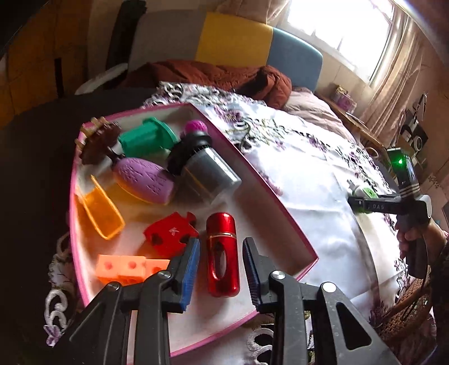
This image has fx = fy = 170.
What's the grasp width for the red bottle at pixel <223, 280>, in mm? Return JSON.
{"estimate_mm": 23}
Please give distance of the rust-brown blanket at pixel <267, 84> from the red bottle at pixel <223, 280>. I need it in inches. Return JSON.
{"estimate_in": 27.3}
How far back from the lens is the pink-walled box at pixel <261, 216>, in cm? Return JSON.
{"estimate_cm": 18.6}
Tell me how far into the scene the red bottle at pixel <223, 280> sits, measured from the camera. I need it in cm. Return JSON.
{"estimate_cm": 11.4}
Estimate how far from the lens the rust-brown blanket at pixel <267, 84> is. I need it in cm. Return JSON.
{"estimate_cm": 55.9}
